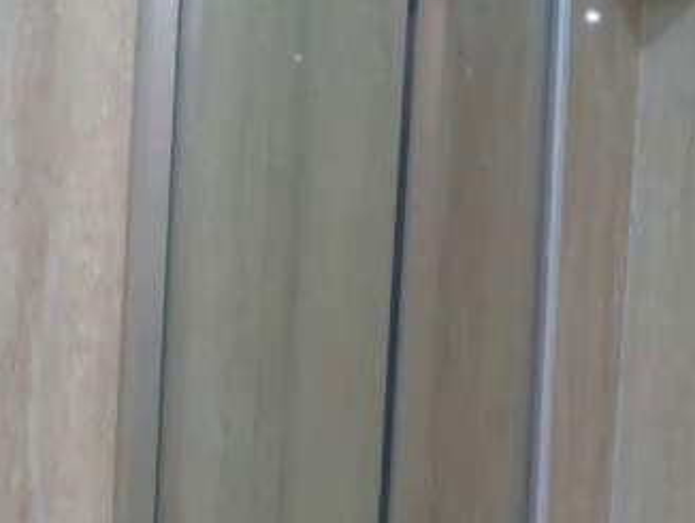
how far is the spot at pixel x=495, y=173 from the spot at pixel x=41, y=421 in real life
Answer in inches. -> Best guess: 18.9 in.
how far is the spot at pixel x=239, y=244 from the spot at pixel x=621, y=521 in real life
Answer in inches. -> Best guess: 31.4 in.
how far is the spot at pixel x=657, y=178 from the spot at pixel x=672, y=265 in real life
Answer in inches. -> Best guess: 4.7 in.
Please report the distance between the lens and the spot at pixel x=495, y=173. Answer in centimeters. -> It's 39.5 cm away.
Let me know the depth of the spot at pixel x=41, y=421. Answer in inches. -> About 26.3 in from the camera.
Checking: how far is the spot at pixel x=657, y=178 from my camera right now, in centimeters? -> It's about 115.8 cm away.
